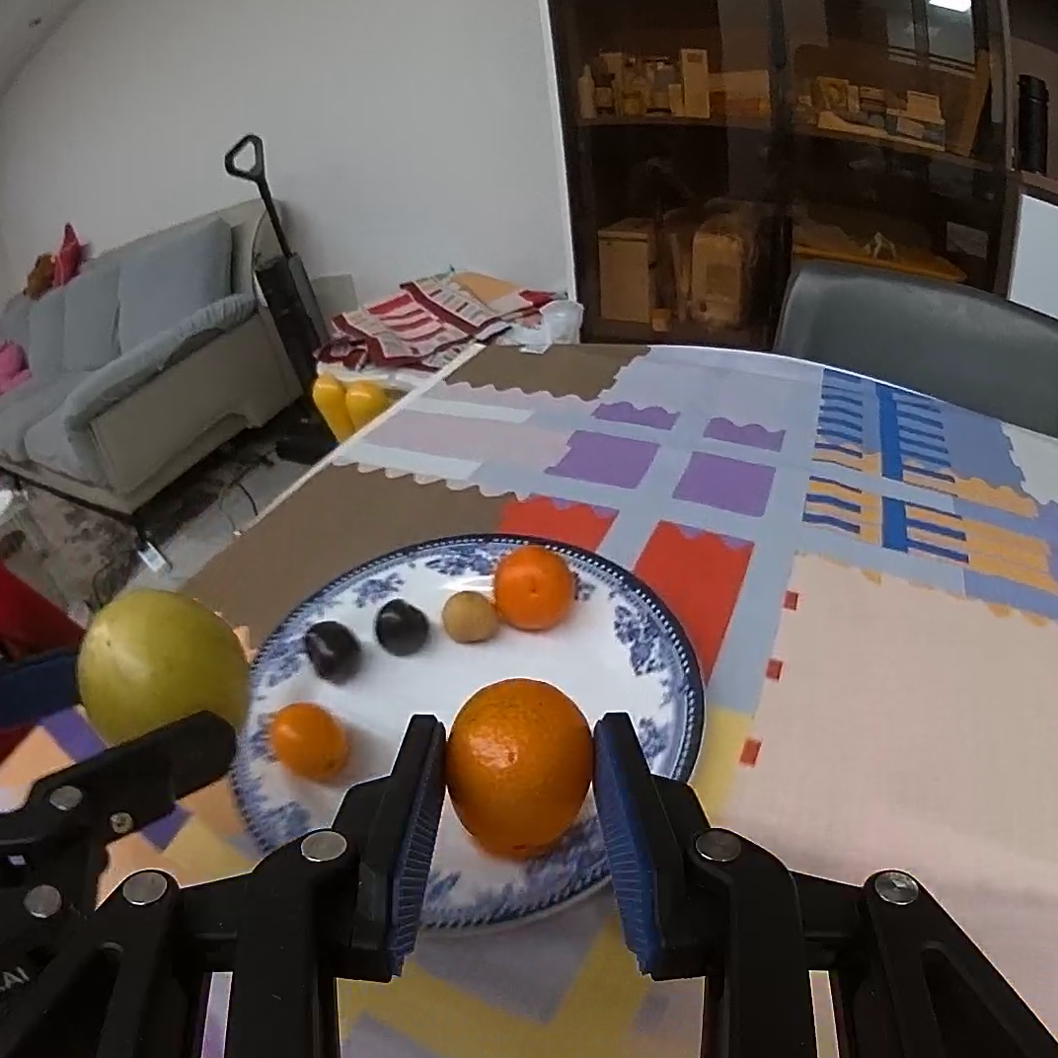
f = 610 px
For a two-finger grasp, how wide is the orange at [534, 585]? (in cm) 3.9 cm.
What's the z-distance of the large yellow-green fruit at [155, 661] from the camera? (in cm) 12.5 cm.
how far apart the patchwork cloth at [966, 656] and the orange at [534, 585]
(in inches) 9.2 in.
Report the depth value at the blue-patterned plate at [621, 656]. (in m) 0.280 m.
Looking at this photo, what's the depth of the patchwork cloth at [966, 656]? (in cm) 25.5 cm.
